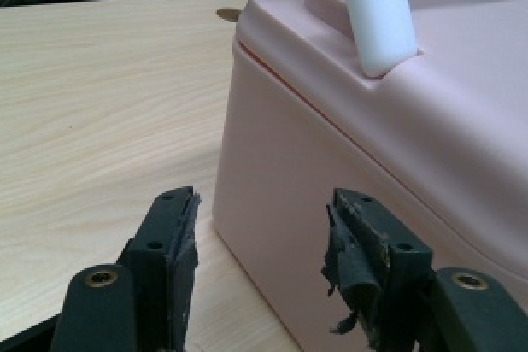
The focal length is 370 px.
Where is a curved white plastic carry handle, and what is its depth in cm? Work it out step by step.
Pixel: (380, 12)
Edge pixels: (355, 37), (412, 26)
Size in pixels = √((412 - 355)² + (37 - 26)²) = 58 px
True size ≈ 1.7 cm
Distance from the camera = focal length · true size / size in pixels = 370 · 1.7 / 58 = 10.8 cm
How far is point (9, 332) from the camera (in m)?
0.186
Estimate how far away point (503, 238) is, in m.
0.093
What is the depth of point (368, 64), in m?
0.113
